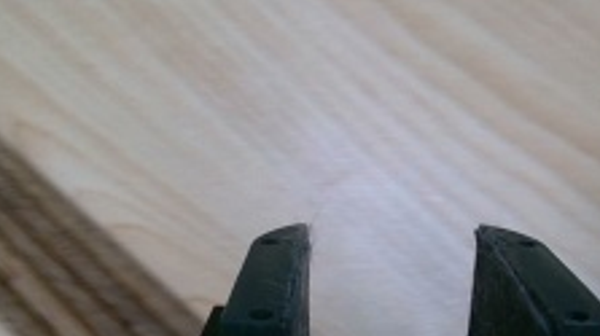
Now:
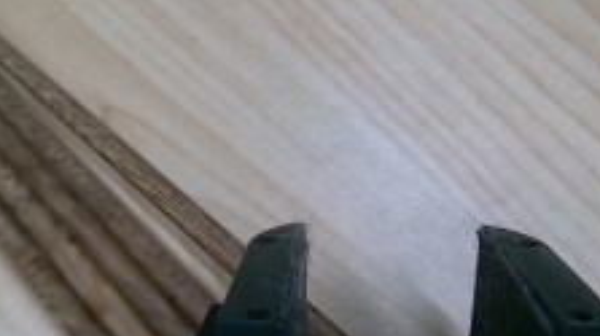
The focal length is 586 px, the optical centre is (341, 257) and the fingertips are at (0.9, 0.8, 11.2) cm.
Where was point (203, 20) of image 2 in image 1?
[99, 50]
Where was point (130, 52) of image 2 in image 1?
[38, 78]
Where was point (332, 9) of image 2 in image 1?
[205, 38]
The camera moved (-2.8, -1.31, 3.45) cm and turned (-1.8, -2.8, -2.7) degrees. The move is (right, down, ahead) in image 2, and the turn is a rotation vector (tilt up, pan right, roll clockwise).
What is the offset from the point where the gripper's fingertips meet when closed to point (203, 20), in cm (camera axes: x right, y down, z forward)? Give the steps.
Same point in image 1: (99, 50)
Lens distortion: small
Without the rotation = (99, 50) rotated by (1.8, 2.8, 2.7) degrees = (140, 23)
Shift in x = 140 - 203 = -63 px
Pixels from centre = 140 - 341 = -201 px
Depth = (focal length · move right - pixels from centre · move ahead) / shift = (586 · (-2.8) - (-201) · 3.45) / (-63) = (-1640.8 - (-693.45)) / (-63) = -947.35 / (-63) = 15.0 cm
Right of the camera = (x - centre x) · depth / focal length = (203 - 341) · 15.0 / 586 = -3.5 cm
Down from the camera = (y - centre y) · depth / focal length = (20 - 257) · 15.0 / 586 = -6.1 cm
From the fingertips = (right, down, depth) - fingertips = (-3.5, -6.1, 15.0) - (0.9, 0.8, 11.2) = (-4.4, -6.9, 3.8) cm
Would closing now pinch that exact spot? no
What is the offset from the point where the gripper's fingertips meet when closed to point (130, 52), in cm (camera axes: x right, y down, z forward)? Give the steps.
Same point in image 1: (38, 78)
Lens distortion: small
Without the rotation = (38, 78) rotated by (1.8, 2.8, 2.7) degrees = (79, 49)
Shift in x = 79 - 130 = -51 px
Pixels from centre = 79 - 341 = -262 px
Depth = (focal length · move right - pixels from centre · move ahead) / shift = (586 · (-2.8) - (-262) · 3.45) / (-51) = (-1640.8 - (-903.9)) / (-51) = -736.9 / (-51) = 14.4 cm
Right of the camera = (x - centre x) · depth / focal length = (130 - 341) · 14.4 / 586 = -5.2 cm
Down from the camera = (y - centre y) · depth / focal length = (52 - 257) · 14.4 / 586 = -5.0 cm
From the fingertips = (right, down, depth) - fingertips = (-5.2, -5.0, 14.4) - (0.9, 0.8, 11.2) = (-6.1, -5.8, 3.2) cm
Would closing now pinch that exact spot? no
